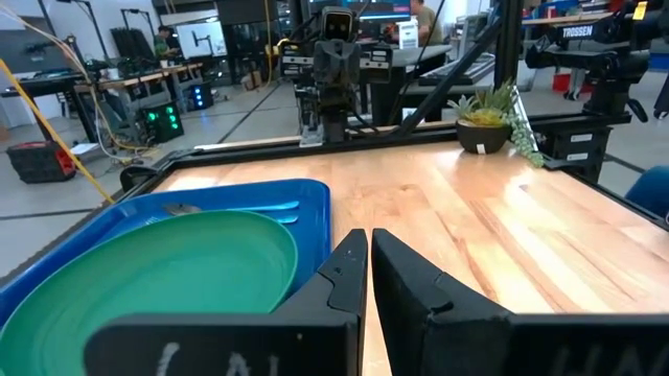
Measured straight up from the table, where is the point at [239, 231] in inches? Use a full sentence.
Measured up from the table, the point at [239, 231] is at 0.8 inches.
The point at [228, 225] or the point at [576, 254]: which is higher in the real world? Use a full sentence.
Of the point at [228, 225] and the point at [576, 254], the point at [228, 225] is higher.
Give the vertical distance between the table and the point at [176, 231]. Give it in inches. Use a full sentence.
Measured up from the table, the point at [176, 231] is at 1.0 inches.
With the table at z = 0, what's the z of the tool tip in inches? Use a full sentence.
The fingertips are 6.6 inches off the table.
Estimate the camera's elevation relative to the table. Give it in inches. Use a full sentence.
The camera is 9.1 inches above the table.
